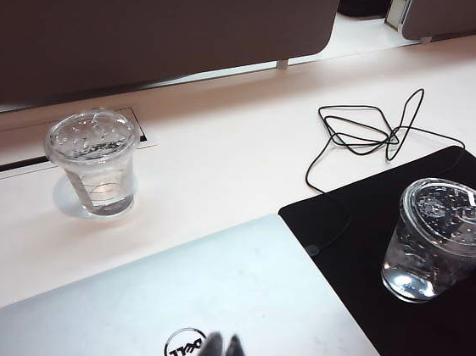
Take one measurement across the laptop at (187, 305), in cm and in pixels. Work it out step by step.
True size ≈ 33.3 cm
Endpoints: (6, 305), (344, 305)
Size in the image = 344 - 6 = 338 px
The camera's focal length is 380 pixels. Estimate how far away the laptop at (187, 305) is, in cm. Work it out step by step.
Depth = focal length × true size / size in the image = 380 × 33.3 / 338 = 37.4 cm
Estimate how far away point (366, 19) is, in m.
1.033
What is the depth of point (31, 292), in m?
0.403
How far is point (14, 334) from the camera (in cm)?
35.3
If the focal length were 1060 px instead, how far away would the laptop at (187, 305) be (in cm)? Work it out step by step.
Depth = focal length × true size / size in the image = 1060 × 33.3 / 338 = 104.4 cm
